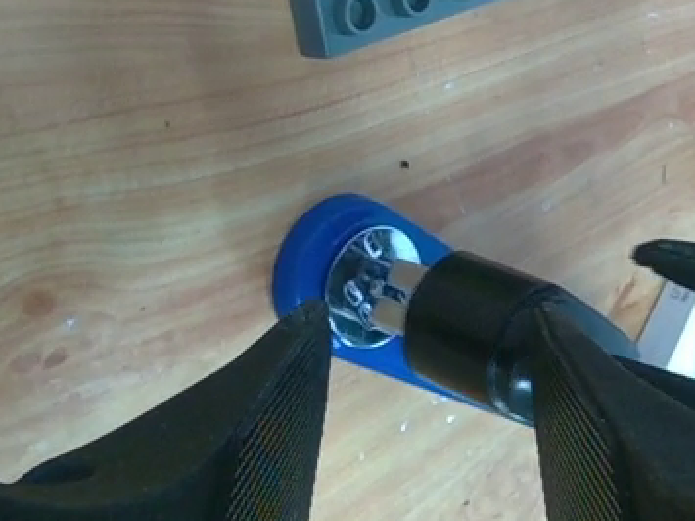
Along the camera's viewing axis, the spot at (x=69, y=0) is 14.8 cm out.
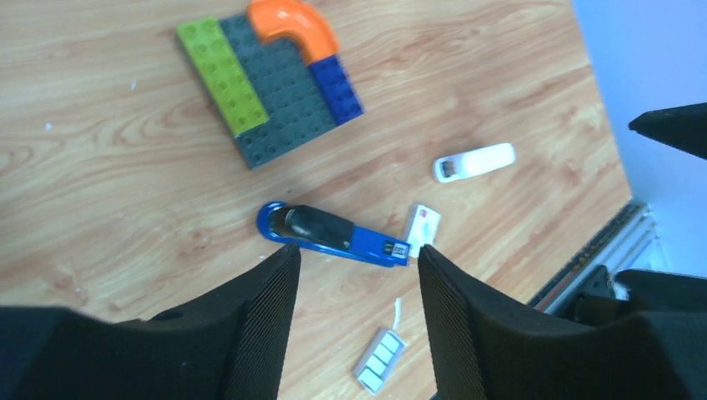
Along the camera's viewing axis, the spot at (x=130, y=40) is 28.3 cm out.
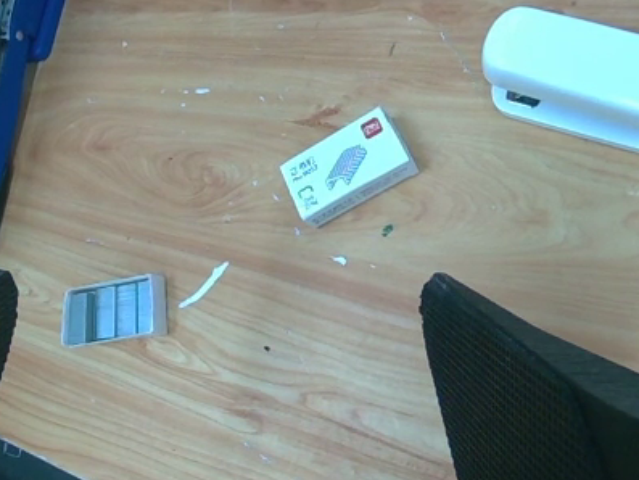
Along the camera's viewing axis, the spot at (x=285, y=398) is 31.4 cm out.
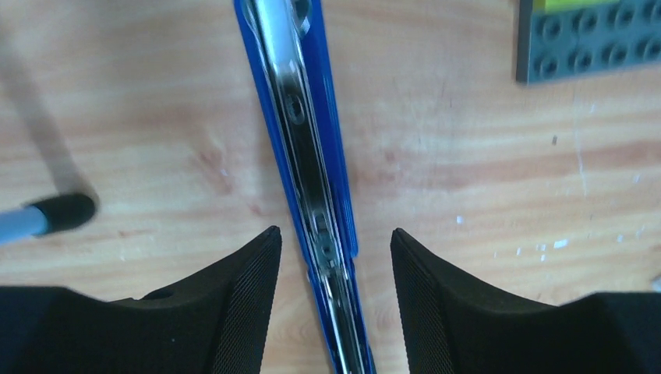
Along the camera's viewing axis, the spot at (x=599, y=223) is 20.3 cm out.
